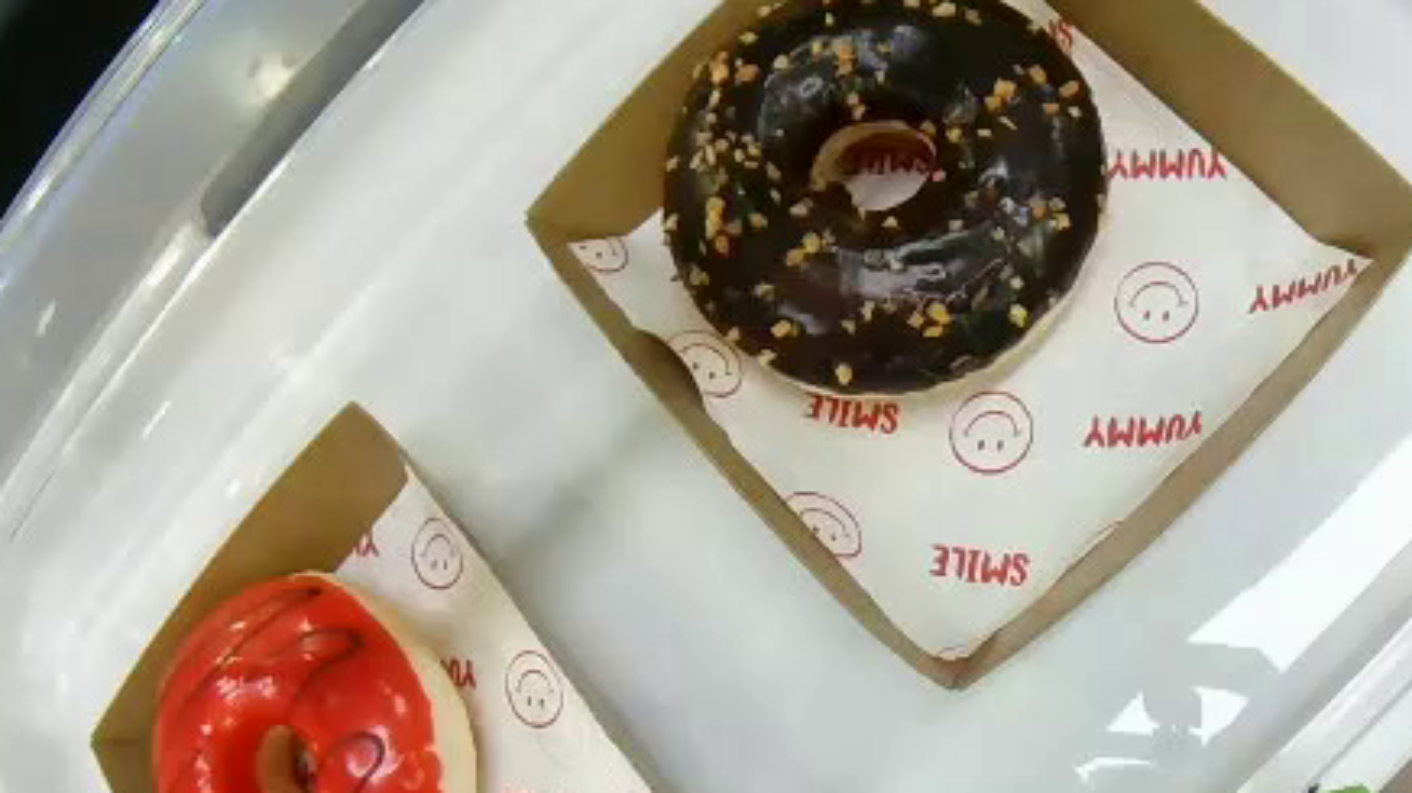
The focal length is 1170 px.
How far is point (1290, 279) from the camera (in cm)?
22.8
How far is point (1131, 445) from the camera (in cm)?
23.2
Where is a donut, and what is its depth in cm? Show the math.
Pixel: (859, 302)
Opposite edges: (692, 88), (1074, 279)
Size in the image = sqrt((1074 - 692)^2 + (279 - 88)^2) = 427 px
Actual size ≈ 8.8 cm
Depth = focal length * actual size / size in the image = 1170 * 8.8 / 427 = 24.1 cm
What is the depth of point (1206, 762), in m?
0.218
